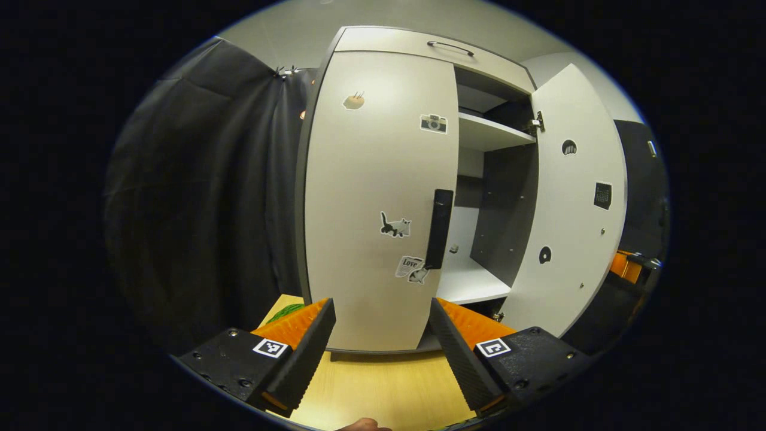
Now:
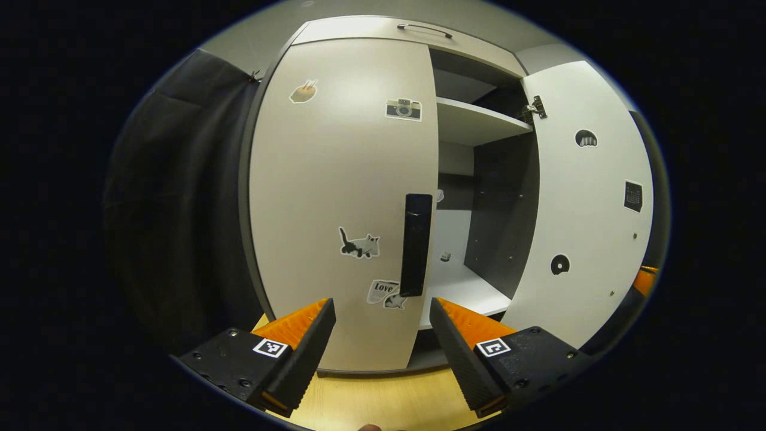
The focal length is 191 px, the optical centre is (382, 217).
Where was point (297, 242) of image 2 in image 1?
[344, 223]
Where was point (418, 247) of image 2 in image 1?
[440, 229]
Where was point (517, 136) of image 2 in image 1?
[522, 146]
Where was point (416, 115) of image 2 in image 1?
[443, 129]
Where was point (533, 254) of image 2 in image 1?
[529, 246]
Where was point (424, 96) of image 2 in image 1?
[449, 111]
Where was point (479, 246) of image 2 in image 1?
[484, 240]
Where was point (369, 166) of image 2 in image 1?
[406, 167]
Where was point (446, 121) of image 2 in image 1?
[464, 131]
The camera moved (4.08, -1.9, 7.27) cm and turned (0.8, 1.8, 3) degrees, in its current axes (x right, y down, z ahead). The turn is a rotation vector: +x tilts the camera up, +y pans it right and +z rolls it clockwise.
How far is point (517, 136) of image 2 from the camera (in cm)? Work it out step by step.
Match in image 1: (522, 146)
Lens distortion: too large to triangulate
Estimated depth ≈ 33.2 cm
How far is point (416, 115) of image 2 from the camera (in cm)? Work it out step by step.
Match in image 1: (443, 129)
Lens distortion: too large to triangulate
Estimated depth ≈ 22.2 cm
